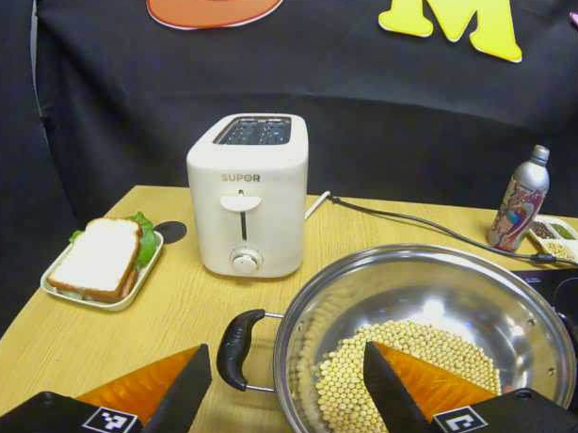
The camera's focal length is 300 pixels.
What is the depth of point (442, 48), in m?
0.441
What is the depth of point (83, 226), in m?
0.614
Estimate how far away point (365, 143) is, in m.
0.559
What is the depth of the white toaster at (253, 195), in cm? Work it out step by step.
Actual span ~ 10.8 cm
Edge pixels: (192, 195), (306, 195)
Span in pixels = 306 - 192 = 114 px
Distance = focal length * actual span / span in pixels = 300 * 10.8 / 114 = 28.4 cm
